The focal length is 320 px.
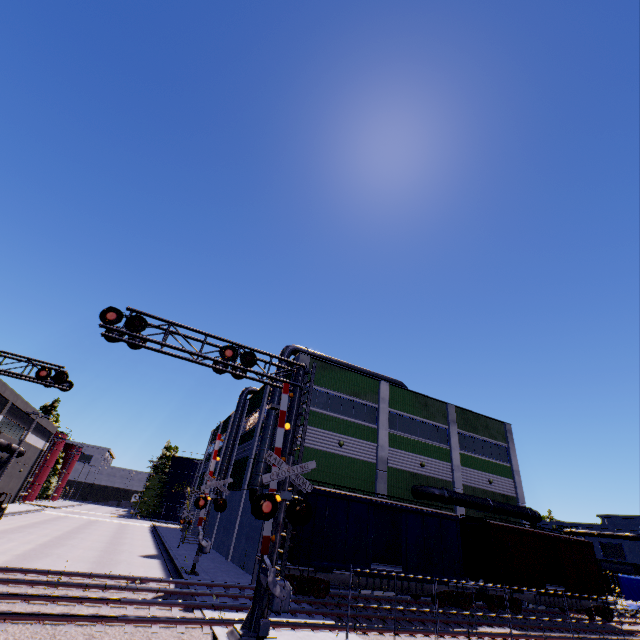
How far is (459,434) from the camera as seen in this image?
30.9 m

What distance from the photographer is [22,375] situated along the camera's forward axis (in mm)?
16828

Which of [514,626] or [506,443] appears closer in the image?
[514,626]

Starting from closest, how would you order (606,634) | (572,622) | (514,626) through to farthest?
(514,626) < (606,634) < (572,622)

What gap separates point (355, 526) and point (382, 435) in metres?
9.76

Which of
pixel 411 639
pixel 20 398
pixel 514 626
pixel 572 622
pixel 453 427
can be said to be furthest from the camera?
pixel 20 398

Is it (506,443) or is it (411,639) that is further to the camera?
(506,443)

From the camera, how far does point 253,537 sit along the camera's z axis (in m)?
22.1

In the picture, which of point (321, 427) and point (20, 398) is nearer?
point (321, 427)

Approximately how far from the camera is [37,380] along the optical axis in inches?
672

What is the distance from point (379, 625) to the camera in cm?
1380

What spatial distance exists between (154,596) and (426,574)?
1407 cm

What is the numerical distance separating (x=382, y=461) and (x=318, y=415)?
6391 millimetres

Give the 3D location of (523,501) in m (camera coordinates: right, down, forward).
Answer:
(19.29, 17.20, 30.33)

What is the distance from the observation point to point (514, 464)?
31.9 metres

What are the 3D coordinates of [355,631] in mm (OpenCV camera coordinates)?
(1387, 12168, 12500)

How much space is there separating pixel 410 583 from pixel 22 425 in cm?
4736

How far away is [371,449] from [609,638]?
1581cm

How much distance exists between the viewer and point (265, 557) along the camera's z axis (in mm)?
9500

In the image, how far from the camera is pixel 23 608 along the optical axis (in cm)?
985

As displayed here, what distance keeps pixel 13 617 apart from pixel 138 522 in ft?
180

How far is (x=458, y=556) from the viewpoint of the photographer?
63.8 ft

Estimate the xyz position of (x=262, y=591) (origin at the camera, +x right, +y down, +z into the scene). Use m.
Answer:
(-1.80, 8.48, 10.00)
